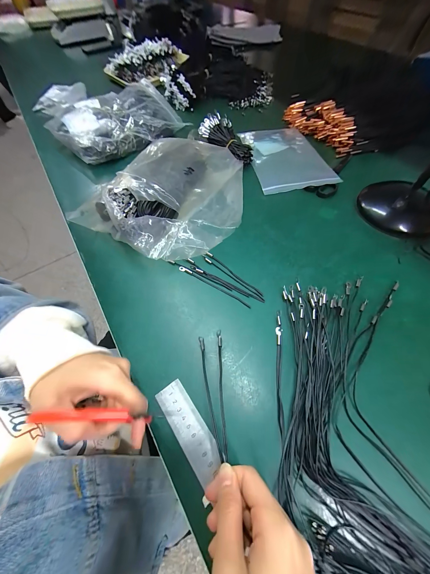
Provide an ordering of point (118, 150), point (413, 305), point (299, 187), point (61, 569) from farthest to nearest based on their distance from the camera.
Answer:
1. point (118, 150)
2. point (299, 187)
3. point (413, 305)
4. point (61, 569)

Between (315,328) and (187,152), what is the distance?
1.179 ft

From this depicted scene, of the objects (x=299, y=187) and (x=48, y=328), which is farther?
(x=299, y=187)

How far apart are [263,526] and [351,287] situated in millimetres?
286

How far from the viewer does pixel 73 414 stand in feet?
0.486

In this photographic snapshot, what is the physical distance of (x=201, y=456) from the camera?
0.714ft

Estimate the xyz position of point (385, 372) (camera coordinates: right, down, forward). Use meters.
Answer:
(0.206, 0.103, 0.253)

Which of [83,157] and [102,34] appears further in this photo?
[102,34]

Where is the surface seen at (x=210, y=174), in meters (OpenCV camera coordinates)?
(-0.010, -0.235, 0.441)

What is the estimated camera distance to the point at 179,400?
245 millimetres

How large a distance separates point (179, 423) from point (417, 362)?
0.294 m

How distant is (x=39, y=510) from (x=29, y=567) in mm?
30

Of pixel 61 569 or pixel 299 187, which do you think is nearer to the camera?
pixel 61 569

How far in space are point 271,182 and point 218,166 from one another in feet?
0.386

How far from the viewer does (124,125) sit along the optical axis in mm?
500

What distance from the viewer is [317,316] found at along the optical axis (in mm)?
280

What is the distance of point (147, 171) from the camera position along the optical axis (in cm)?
33.5

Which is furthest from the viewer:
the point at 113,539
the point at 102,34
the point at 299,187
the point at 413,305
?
the point at 102,34

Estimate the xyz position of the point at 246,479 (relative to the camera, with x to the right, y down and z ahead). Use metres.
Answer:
(0.024, 0.144, 0.158)

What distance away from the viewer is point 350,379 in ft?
0.818

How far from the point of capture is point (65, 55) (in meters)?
0.934

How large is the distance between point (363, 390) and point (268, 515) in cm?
17.8

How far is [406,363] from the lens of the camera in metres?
0.256
